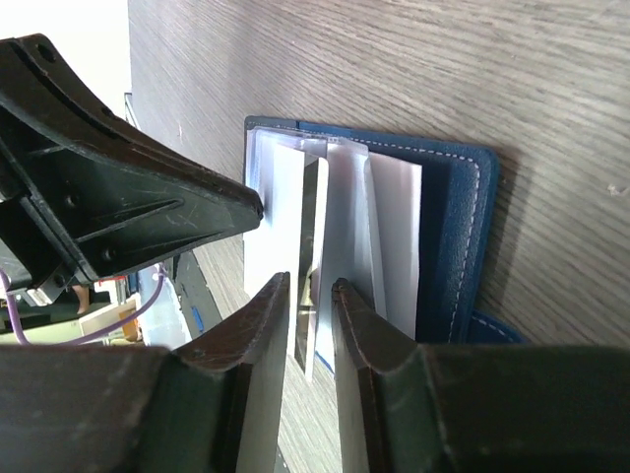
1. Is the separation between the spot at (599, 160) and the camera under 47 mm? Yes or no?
No
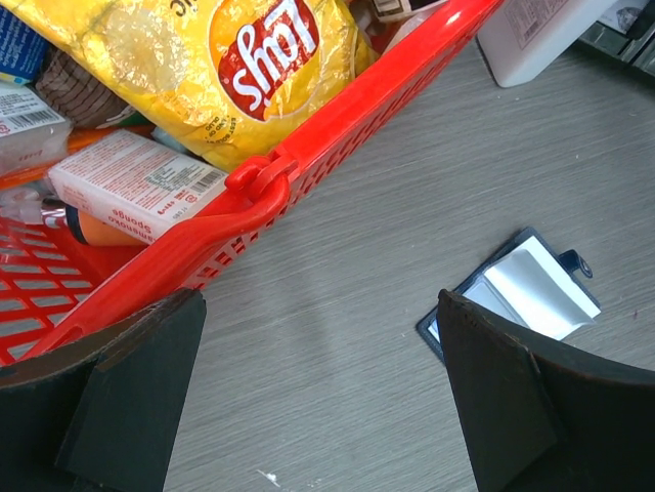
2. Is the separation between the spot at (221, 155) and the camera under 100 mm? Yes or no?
No
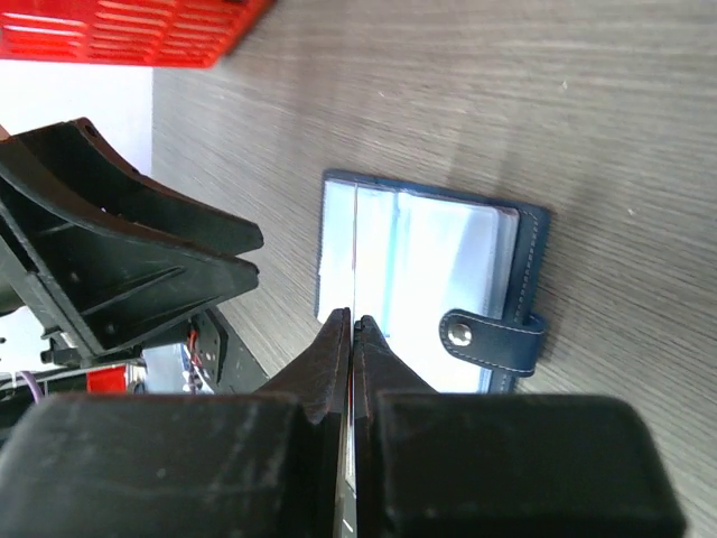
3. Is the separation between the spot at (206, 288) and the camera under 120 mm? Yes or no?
No
